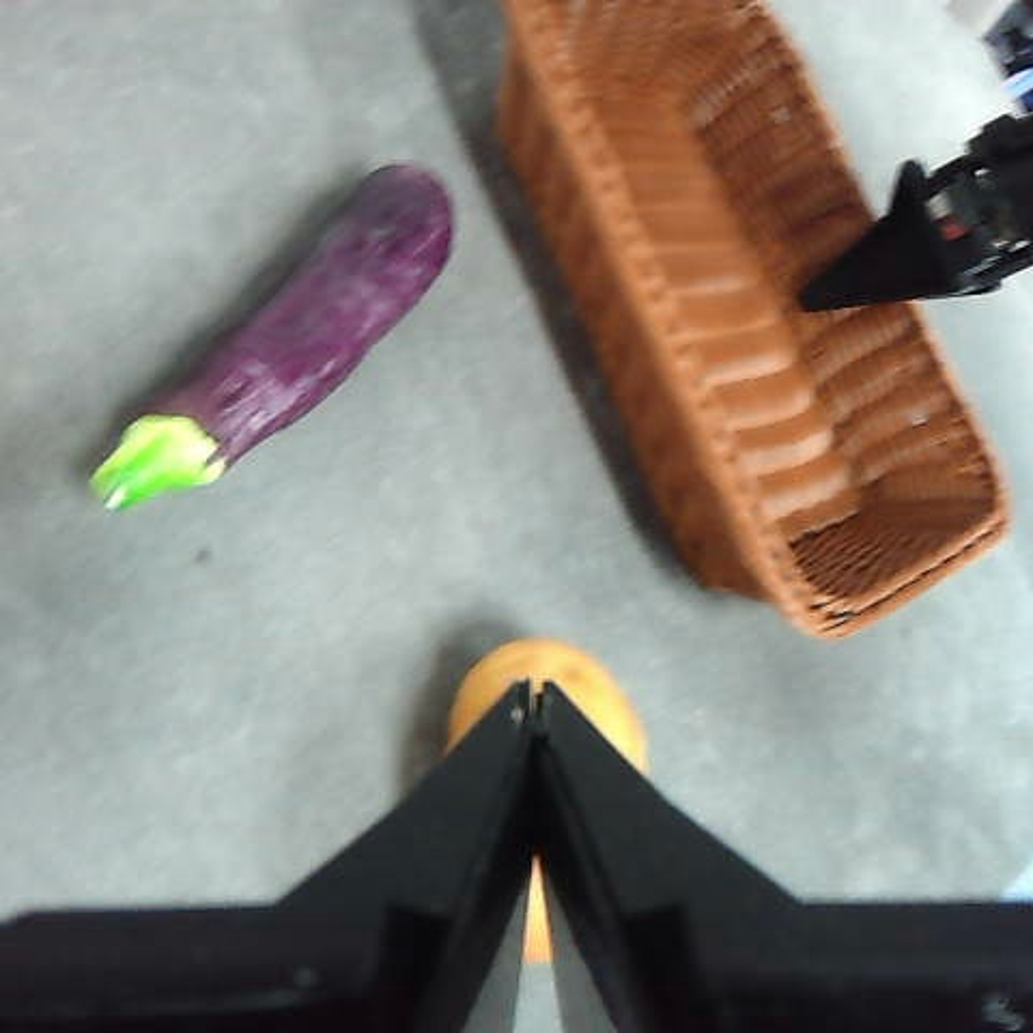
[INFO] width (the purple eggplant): 31 mm
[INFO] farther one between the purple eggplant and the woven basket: the woven basket
